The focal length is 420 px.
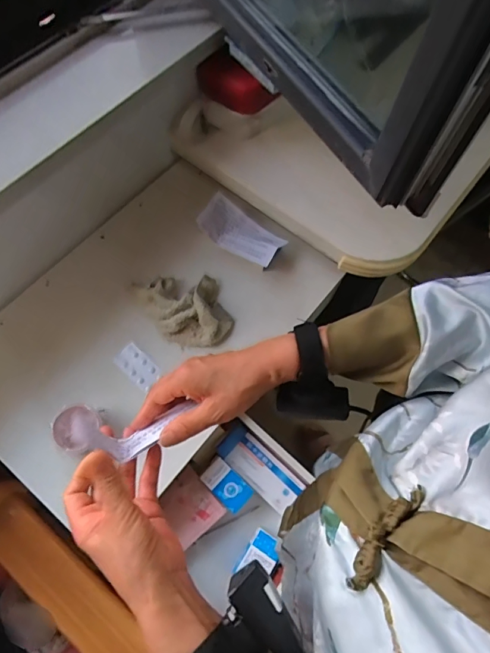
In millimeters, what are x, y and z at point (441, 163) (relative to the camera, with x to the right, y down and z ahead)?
(214, -178, 463)

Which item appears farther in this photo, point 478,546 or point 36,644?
point 36,644

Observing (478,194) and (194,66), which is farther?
(478,194)

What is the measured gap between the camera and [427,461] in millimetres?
306

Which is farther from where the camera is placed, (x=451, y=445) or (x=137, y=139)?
(x=137, y=139)

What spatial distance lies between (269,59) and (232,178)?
0.20 m

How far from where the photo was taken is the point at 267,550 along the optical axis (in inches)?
25.10

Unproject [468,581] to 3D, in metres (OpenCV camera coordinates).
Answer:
(0.123, 0.140, 0.233)

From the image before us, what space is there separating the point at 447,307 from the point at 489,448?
123 mm

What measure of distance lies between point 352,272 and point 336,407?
347 mm

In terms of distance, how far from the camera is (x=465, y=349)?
0.35 metres

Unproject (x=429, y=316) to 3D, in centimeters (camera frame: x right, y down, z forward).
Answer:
(15.5, -0.8, 35.6)

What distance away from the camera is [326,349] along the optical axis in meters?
0.38

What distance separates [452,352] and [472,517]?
0.460 ft

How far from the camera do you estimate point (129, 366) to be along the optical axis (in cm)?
66.9

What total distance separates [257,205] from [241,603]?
1.945 ft

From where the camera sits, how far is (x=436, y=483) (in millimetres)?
300

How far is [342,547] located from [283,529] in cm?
20.8

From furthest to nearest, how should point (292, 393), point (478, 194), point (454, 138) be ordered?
point (478, 194)
point (454, 138)
point (292, 393)

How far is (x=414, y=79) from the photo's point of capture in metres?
0.36

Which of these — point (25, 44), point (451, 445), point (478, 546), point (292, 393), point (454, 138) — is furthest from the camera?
point (25, 44)

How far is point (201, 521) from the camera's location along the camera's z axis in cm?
65.2

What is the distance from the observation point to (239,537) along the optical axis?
676 mm
